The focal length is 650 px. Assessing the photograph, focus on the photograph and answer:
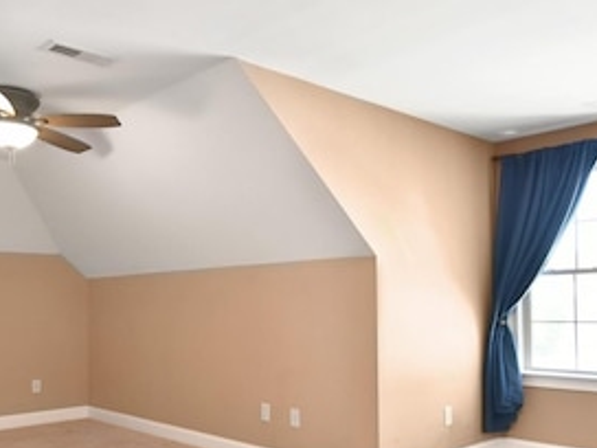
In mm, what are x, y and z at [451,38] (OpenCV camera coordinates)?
(703, -857, 3168)

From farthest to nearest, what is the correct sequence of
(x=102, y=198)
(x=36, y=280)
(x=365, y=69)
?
(x=36, y=280)
(x=102, y=198)
(x=365, y=69)

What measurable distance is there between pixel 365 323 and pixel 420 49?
5.49ft

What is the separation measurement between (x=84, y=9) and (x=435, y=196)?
272cm

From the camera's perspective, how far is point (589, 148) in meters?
4.61

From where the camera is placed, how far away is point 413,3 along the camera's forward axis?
2.79 metres

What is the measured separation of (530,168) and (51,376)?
4688 mm

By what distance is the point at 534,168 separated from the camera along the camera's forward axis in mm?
4895

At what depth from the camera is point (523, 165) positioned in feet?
16.3

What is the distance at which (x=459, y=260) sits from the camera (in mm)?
4773

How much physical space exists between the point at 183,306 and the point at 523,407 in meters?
2.77

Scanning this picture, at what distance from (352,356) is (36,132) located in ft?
7.61

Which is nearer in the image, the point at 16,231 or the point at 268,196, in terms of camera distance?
the point at 268,196

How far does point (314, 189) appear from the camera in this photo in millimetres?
3945

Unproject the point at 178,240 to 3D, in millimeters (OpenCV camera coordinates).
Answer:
(-961, 140, 5132)

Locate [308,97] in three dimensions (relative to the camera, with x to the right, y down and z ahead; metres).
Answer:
(0.05, -0.71, 3.80)

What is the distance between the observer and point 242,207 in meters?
4.42

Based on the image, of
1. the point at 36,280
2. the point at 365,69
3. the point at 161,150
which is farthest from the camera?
the point at 36,280

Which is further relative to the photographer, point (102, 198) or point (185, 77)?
point (102, 198)

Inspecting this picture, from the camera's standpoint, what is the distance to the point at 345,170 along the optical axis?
3971mm

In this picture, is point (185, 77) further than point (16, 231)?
No

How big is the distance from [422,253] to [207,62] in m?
1.93

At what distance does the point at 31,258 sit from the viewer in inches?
243
